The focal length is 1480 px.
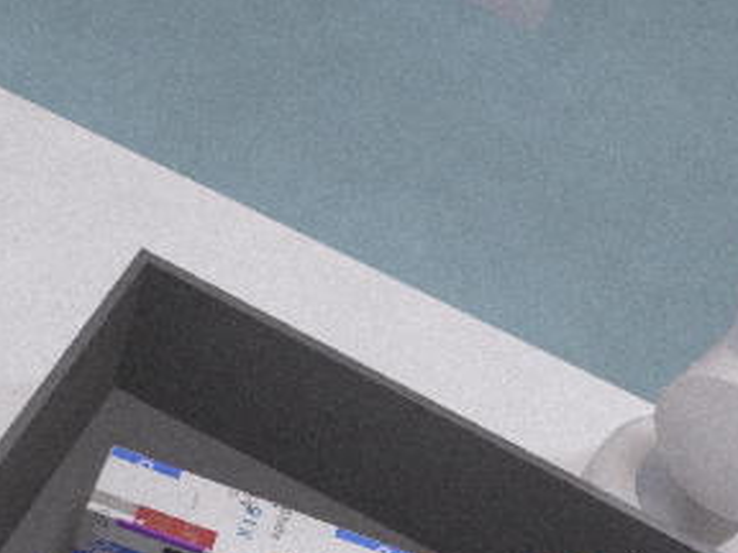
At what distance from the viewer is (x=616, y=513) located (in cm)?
74.0

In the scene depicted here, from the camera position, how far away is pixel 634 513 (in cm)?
73.7

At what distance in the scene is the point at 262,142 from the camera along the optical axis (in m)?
1.990

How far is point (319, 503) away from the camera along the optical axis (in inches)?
32.60

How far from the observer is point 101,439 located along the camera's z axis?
817 millimetres
